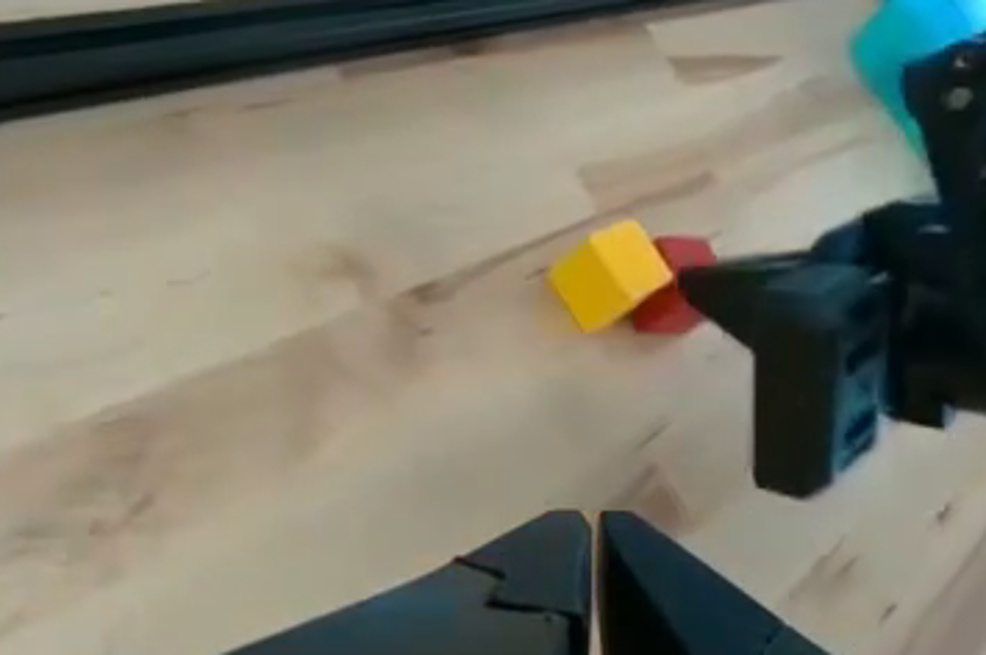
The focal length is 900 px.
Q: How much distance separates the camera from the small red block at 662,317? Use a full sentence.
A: The depth of the small red block at 662,317 is 14.6 in.
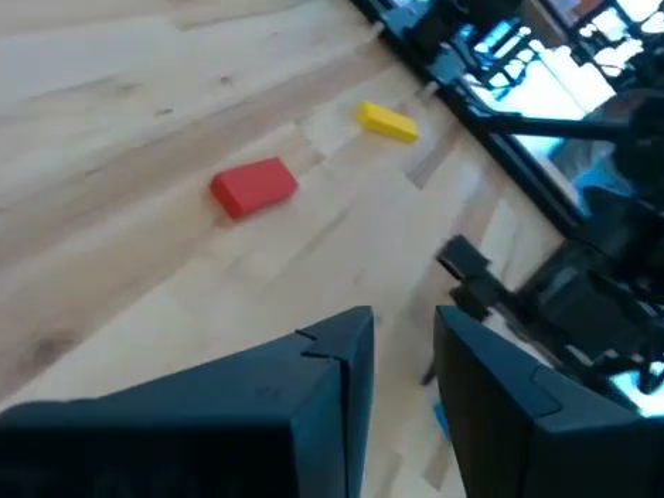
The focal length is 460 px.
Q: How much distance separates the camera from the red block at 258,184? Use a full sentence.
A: The depth of the red block at 258,184 is 12.8 in.
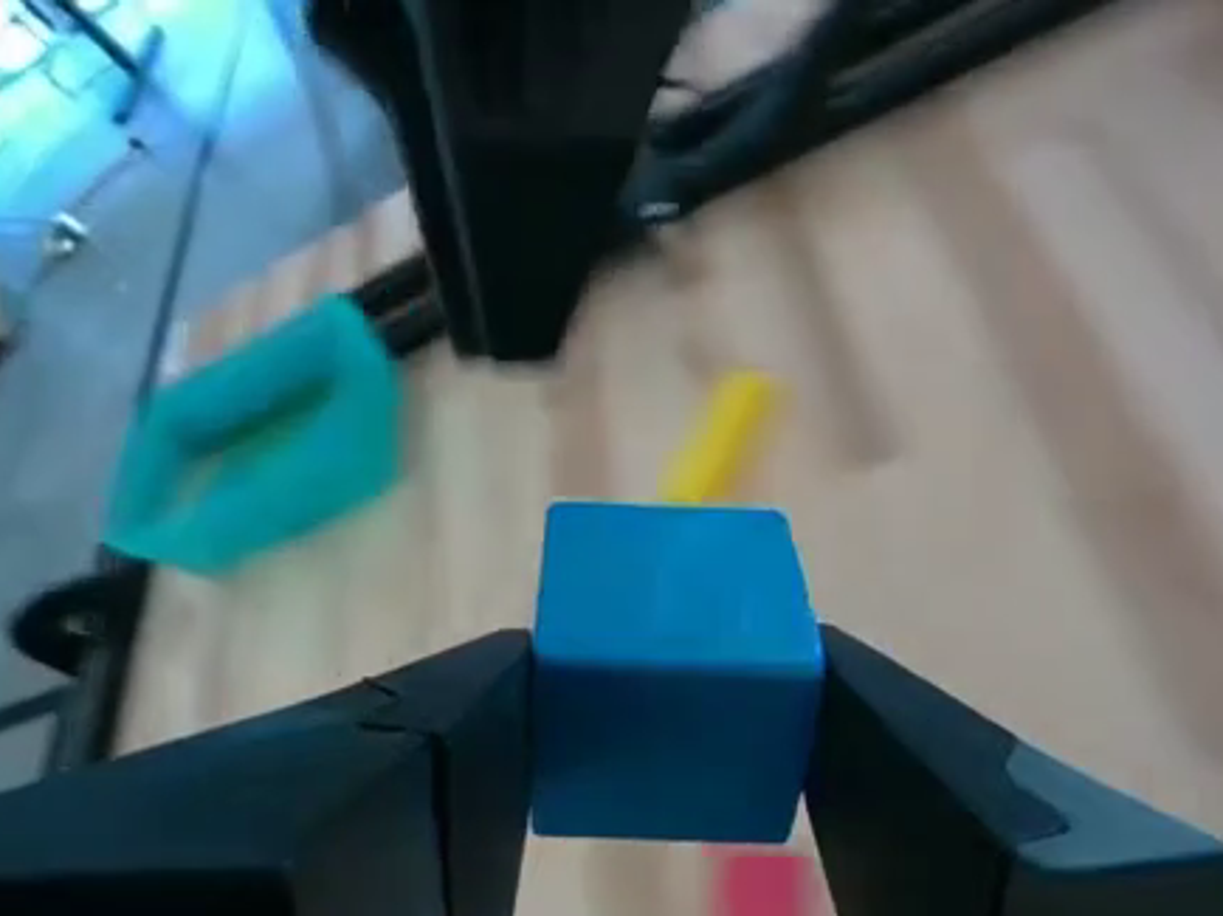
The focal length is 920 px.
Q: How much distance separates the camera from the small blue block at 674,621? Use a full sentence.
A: The depth of the small blue block at 674,621 is 3.9 in.
